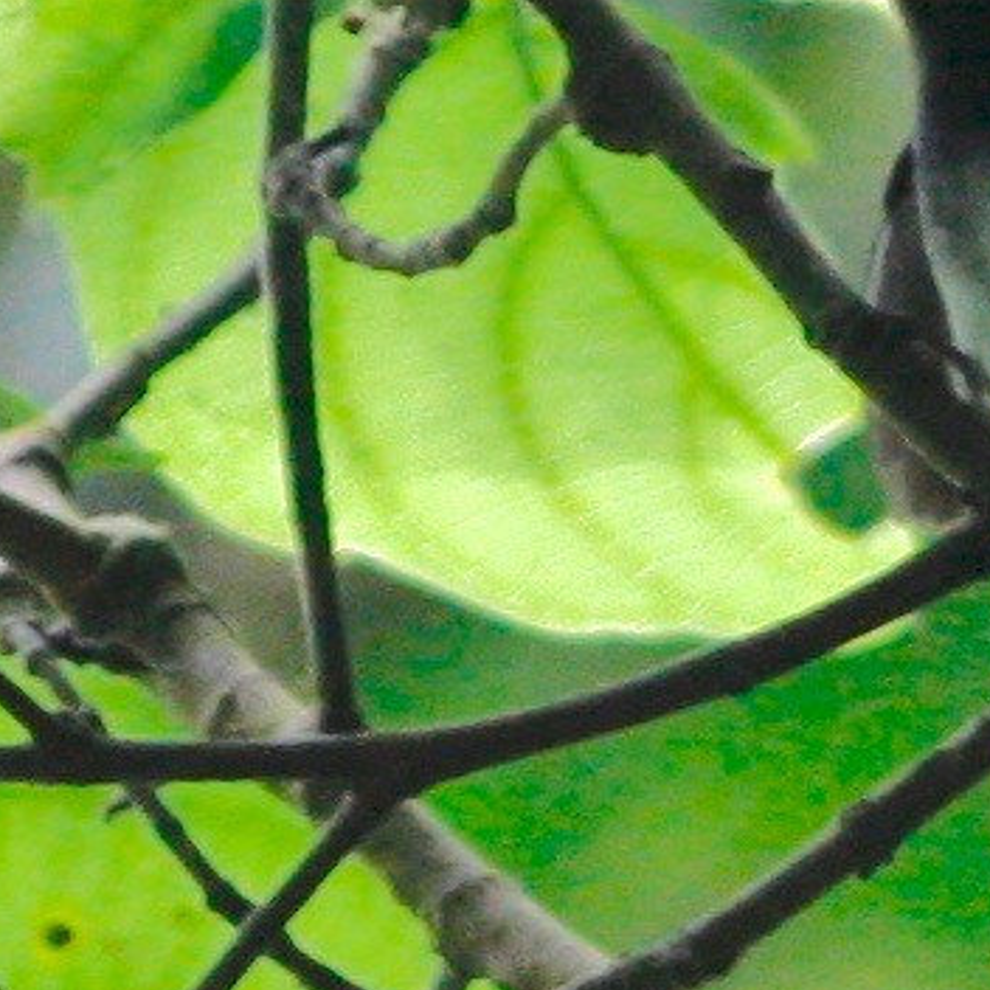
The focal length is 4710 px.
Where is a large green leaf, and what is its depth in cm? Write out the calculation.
Pixel: (499, 361)
Edge pixels: (97, 189), (884, 547)
Apparent size = √((884 - 97)² + (547 - 189)²) = 865 px
Actual size ≈ 11.8 cm
Distance = focal length · actual size / apparent size = 4710 · 11.8 / 865 = 64.3 cm
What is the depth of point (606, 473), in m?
0.637
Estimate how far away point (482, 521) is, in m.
0.637
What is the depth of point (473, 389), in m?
0.639
